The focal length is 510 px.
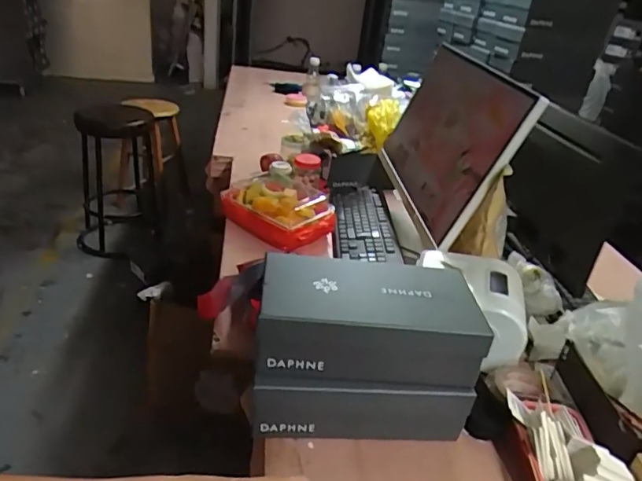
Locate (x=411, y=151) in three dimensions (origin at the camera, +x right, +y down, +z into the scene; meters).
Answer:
(0.241, -0.236, 1.360)

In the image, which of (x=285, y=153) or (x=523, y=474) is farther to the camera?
(x=285, y=153)

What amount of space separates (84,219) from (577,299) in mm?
1925

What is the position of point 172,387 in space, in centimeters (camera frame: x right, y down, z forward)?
(-43.6, 43.1, 150.8)

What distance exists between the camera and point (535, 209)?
3.755ft

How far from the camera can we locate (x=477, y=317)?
2.196ft

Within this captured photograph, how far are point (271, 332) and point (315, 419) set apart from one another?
0.147 m

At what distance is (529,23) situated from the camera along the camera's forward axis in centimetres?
163.5

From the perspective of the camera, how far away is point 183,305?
1394 mm

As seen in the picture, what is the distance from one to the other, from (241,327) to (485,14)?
157.1cm

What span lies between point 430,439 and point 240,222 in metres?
0.680

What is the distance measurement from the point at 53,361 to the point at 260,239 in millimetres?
869

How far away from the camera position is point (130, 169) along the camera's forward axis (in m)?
2.375

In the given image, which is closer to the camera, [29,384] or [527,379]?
[527,379]

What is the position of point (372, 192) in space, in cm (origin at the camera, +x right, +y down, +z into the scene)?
(13.8, -12.8, 138.0)

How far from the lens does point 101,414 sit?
1530mm

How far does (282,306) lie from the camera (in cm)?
64.7

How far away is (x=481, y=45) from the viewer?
1.836 m

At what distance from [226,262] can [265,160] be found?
1.352 feet

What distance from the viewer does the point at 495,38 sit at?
68.13 inches

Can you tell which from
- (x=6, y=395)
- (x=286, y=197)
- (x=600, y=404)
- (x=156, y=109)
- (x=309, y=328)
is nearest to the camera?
(x=309, y=328)

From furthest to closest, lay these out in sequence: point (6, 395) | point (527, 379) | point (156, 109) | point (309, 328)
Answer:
point (156, 109)
point (6, 395)
point (527, 379)
point (309, 328)
